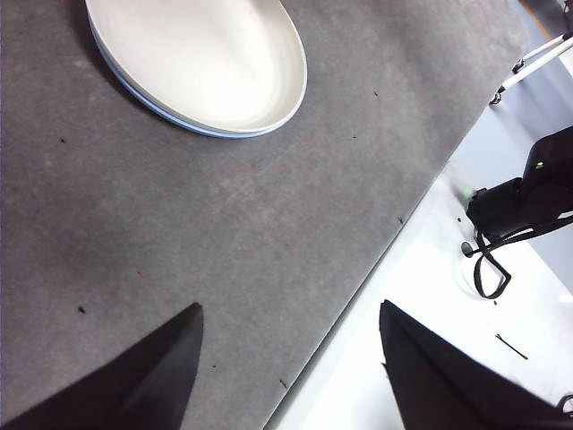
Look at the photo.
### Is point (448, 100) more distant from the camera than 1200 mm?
no

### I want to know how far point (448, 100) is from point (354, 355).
approximately 391 mm

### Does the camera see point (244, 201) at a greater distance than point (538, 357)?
no

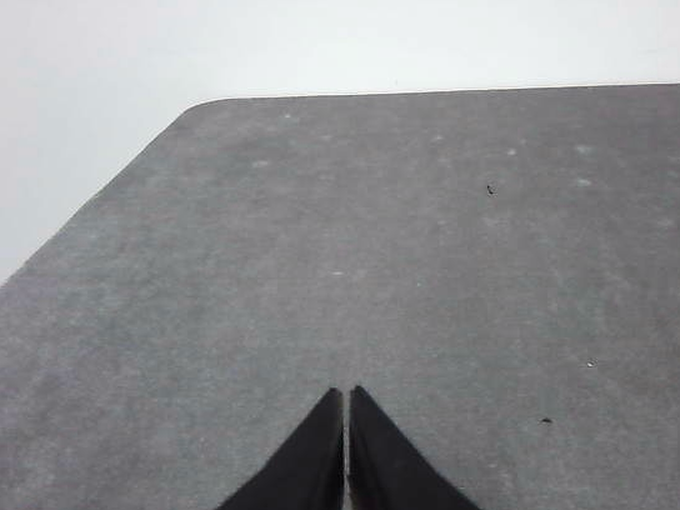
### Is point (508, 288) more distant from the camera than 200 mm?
yes

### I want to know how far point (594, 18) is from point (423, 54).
approximately 193 mm

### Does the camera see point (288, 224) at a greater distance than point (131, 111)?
no

